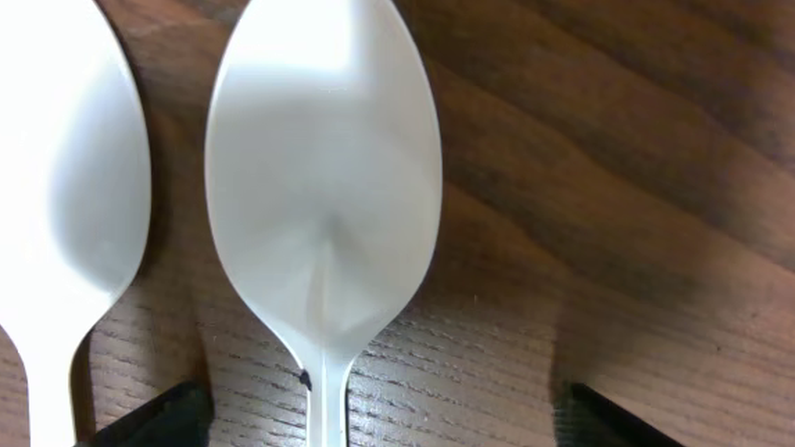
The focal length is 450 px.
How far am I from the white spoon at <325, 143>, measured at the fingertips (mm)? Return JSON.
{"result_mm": 56}
